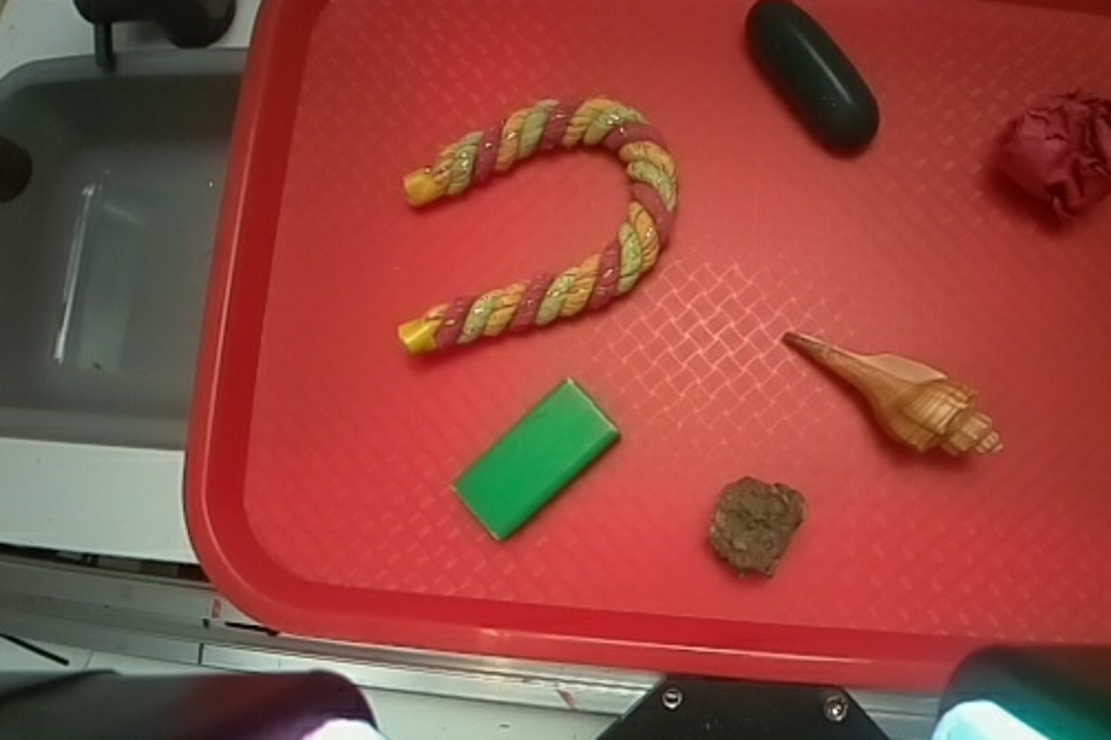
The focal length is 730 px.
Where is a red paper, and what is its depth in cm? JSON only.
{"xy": [1065, 151], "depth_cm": 26.4}
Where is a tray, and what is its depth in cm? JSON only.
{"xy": [696, 604], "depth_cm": 28.1}
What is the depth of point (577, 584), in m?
0.284
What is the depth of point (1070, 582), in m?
0.274
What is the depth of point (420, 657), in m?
0.290
